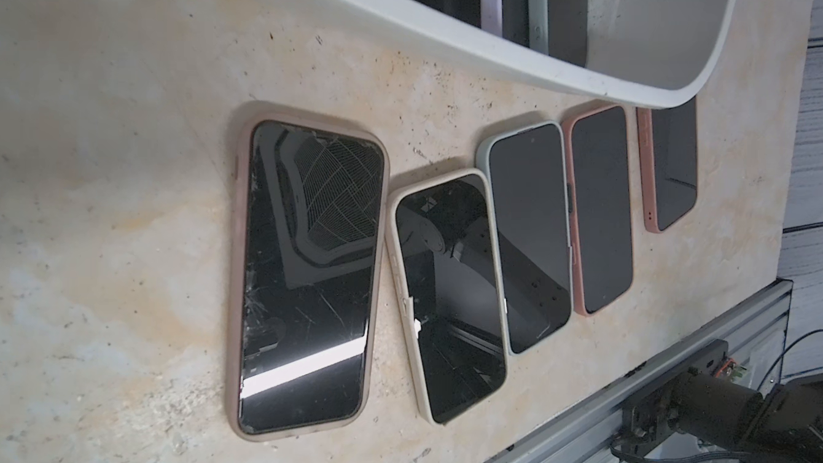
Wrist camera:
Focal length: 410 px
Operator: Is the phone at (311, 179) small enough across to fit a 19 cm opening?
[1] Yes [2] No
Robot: [1] Yes
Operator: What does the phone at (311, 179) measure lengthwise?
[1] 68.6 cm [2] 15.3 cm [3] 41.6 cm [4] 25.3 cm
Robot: [2] 15.3 cm
